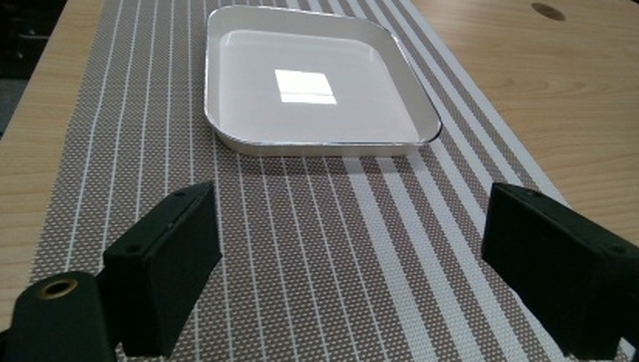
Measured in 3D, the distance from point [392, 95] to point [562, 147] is 14.4 centimeters.
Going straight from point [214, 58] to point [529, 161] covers 24.2 centimeters.
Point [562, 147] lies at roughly 26.5 centimeters from the camera.
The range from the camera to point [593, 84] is 34.7 centimeters.
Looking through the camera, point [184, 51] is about 24.3 centimeters away.
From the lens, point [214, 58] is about 23.9 centimeters away.
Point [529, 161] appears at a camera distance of 24.6 centimeters.
